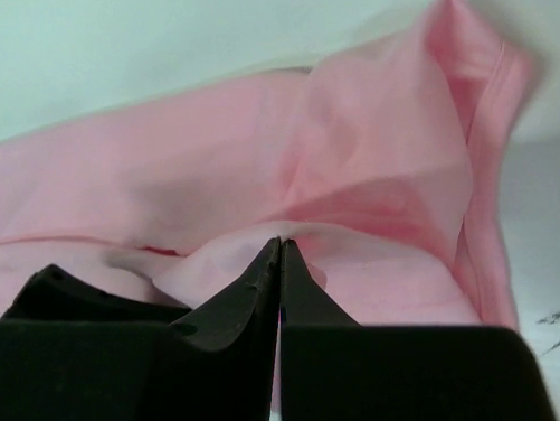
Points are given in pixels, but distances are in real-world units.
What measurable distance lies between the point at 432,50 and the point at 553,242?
0.315 feet

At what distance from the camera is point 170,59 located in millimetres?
279

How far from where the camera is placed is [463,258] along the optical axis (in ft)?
0.66

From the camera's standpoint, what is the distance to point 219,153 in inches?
10.66

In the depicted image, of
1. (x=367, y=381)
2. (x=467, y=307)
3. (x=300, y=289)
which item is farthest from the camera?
(x=467, y=307)

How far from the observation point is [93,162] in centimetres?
34.7

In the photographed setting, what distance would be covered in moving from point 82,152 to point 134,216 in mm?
74

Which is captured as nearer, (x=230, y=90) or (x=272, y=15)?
(x=272, y=15)

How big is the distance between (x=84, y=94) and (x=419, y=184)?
0.877 feet

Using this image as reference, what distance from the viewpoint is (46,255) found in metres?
0.41

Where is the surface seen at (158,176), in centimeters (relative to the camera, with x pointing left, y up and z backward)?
(8.4, 2.4, -30.7)

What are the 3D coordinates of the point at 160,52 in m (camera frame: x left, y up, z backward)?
(0.077, 0.102, -0.283)

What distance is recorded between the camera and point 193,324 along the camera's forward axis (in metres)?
0.08

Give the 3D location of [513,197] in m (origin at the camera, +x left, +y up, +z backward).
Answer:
(-0.101, 0.006, -0.184)

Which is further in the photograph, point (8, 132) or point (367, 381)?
point (8, 132)

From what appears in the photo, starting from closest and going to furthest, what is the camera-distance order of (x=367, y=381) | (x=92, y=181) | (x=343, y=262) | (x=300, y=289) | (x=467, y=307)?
(x=367, y=381), (x=300, y=289), (x=467, y=307), (x=343, y=262), (x=92, y=181)

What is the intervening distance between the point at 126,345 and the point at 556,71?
0.620ft

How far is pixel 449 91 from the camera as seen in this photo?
179mm

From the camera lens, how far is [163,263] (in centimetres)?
31.4

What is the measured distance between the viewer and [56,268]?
0.30 m

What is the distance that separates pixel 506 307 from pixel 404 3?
145mm

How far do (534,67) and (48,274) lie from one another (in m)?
0.30

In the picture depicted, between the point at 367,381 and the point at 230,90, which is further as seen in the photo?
the point at 230,90
